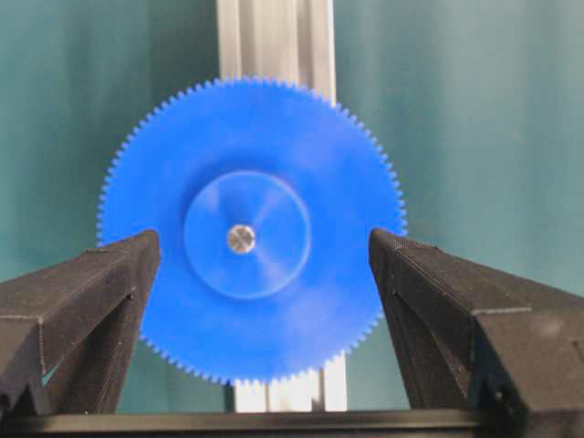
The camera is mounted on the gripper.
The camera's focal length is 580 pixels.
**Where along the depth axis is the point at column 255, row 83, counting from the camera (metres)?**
0.28 m

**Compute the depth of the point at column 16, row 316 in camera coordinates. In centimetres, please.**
10 cm

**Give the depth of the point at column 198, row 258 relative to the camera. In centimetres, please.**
28 cm

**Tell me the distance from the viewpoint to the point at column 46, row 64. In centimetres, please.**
34 cm

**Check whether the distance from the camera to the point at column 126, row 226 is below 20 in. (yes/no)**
Yes

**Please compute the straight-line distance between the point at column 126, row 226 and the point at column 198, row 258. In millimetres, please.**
38 mm

